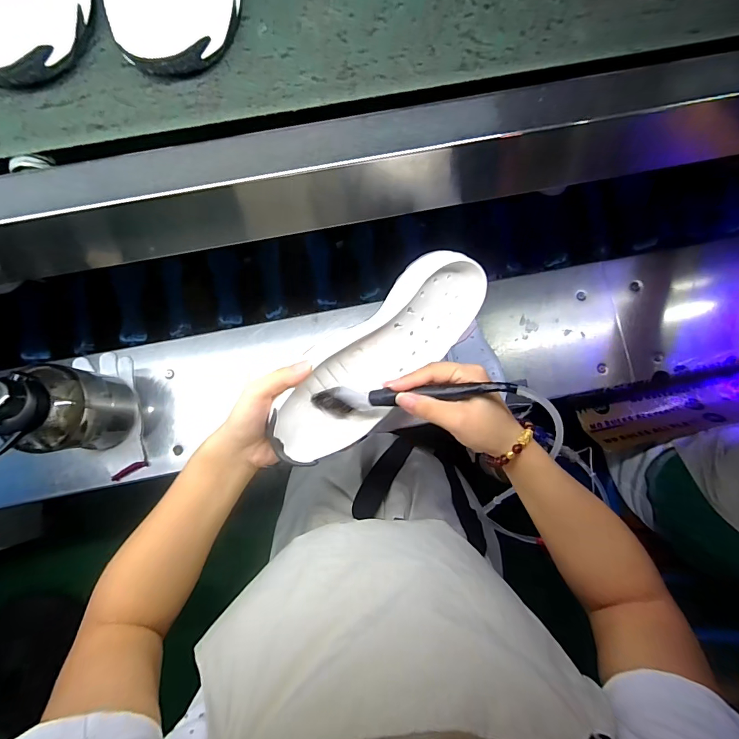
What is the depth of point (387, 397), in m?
0.321
